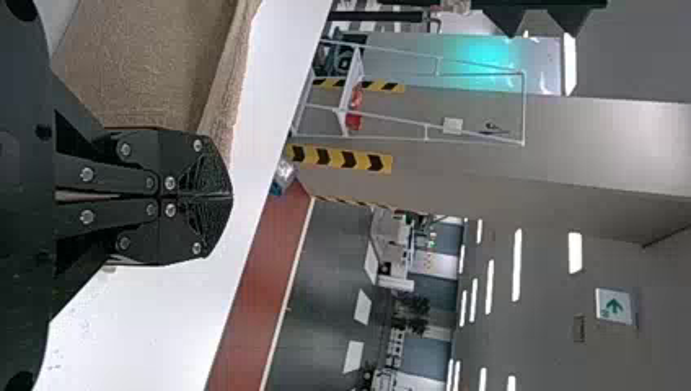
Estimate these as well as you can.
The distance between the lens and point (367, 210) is 647.2 cm.
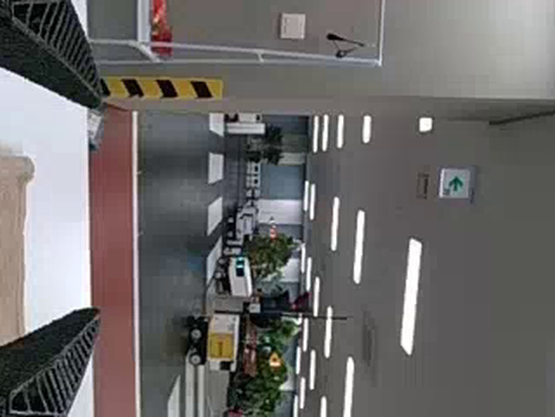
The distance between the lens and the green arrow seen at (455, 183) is 302.7 cm.
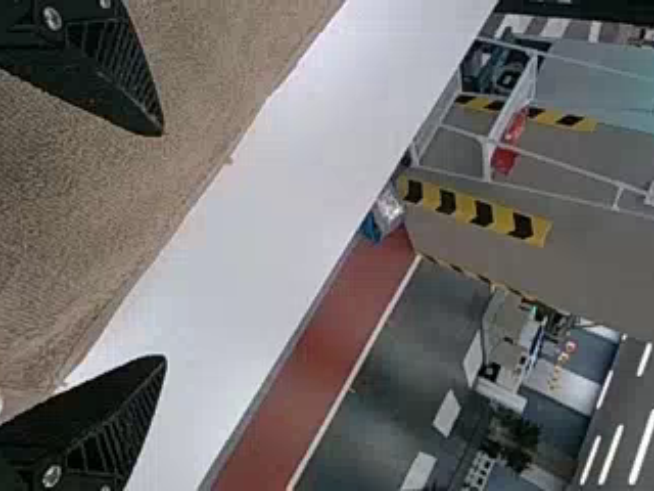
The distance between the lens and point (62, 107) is 18.4 cm.
